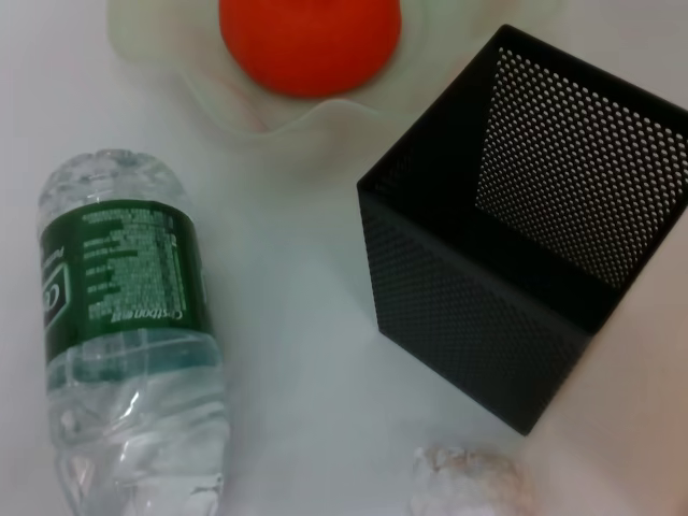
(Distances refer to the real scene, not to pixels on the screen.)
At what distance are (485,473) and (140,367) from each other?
0.129 m

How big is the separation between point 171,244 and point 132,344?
43mm

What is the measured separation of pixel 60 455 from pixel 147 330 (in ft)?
0.159

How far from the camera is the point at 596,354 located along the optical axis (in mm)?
258

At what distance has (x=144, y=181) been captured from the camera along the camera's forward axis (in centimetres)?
25.6

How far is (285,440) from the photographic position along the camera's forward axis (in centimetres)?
25.5

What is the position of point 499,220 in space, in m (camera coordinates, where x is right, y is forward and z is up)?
(0.062, 0.275, 0.016)

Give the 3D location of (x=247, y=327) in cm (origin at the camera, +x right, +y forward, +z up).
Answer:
(-4.4, 27.8, -2.9)

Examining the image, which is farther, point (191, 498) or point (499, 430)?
point (499, 430)

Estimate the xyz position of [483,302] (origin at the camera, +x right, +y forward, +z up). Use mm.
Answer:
(35, 174, -11)

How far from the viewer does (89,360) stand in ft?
0.717

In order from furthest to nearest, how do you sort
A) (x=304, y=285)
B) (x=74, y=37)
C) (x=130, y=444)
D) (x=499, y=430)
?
(x=74, y=37) > (x=304, y=285) > (x=499, y=430) > (x=130, y=444)

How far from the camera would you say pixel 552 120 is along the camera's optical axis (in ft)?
0.688

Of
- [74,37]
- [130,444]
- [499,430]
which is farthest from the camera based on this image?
[74,37]

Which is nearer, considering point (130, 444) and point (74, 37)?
point (130, 444)

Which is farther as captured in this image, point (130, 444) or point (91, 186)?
point (91, 186)

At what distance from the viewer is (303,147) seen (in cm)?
31.8

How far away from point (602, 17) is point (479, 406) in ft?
0.698

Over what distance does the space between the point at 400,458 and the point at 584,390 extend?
75 millimetres

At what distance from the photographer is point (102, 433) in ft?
0.693

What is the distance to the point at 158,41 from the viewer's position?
356 millimetres

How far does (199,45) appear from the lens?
12.67 inches

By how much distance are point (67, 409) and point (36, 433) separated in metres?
0.065
